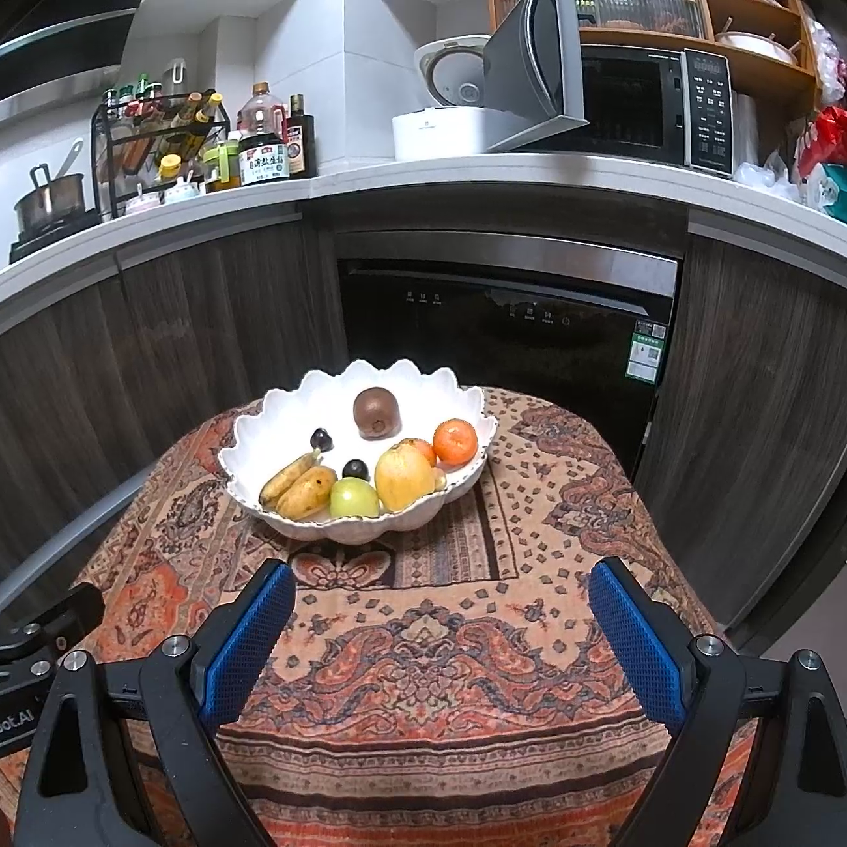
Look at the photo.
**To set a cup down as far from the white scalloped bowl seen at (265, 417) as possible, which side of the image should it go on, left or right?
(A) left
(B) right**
(B)

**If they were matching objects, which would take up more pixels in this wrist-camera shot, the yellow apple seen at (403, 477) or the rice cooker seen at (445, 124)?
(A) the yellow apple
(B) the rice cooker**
(A)

